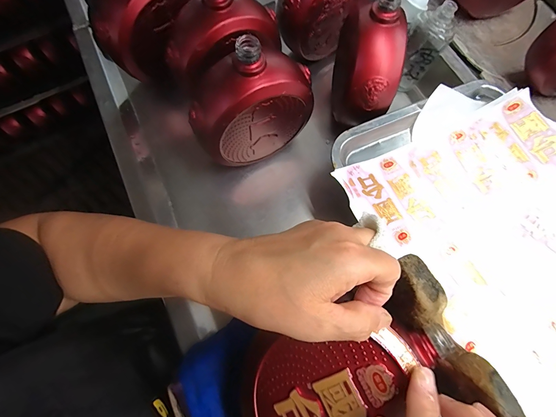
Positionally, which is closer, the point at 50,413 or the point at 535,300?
the point at 50,413

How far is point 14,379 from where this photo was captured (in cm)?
17.7

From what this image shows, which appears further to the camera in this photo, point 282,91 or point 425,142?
point 425,142

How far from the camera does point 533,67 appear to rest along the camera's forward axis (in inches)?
14.71

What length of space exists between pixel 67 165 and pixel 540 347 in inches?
52.64

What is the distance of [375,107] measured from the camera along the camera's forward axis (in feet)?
1.099

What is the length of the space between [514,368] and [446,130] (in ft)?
0.841

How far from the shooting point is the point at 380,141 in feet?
1.131

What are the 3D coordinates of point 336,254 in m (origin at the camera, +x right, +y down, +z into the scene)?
(0.034, 0.027, 0.171)

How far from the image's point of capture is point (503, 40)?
0.447 metres

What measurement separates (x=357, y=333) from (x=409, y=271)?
7.0 cm

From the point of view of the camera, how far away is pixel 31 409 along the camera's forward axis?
0.573ft

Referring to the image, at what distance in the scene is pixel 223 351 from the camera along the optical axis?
261mm

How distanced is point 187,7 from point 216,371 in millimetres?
367

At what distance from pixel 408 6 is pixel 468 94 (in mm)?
147

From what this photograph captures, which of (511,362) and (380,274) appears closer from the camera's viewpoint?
(380,274)

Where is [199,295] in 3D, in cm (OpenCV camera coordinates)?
(-5.0, 5.6, 18.6)

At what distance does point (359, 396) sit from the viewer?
0.195 metres

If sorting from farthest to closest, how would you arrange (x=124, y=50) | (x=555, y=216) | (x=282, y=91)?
(x=124, y=50)
(x=555, y=216)
(x=282, y=91)

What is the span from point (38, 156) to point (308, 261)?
4.141 feet

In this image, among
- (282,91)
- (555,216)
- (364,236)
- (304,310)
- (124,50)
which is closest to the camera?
(304,310)

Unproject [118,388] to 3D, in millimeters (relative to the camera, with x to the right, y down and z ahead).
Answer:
(-128, 144, 234)

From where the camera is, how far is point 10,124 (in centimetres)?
99.6
